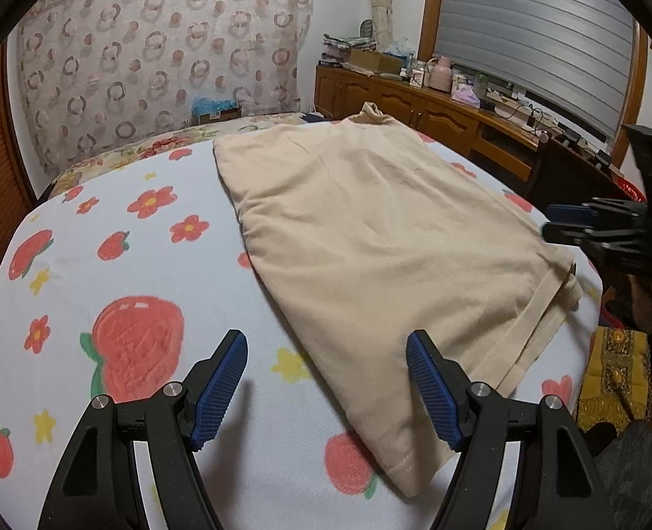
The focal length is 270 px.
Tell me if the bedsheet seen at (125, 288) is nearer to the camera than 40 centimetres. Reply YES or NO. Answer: YES
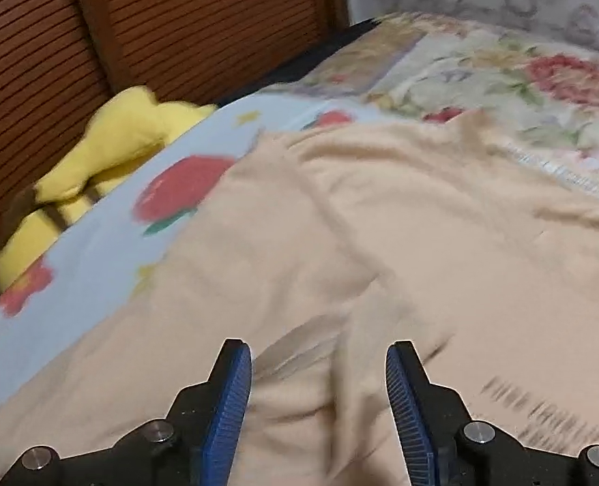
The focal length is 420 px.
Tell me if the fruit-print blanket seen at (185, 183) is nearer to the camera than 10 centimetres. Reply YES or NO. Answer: NO
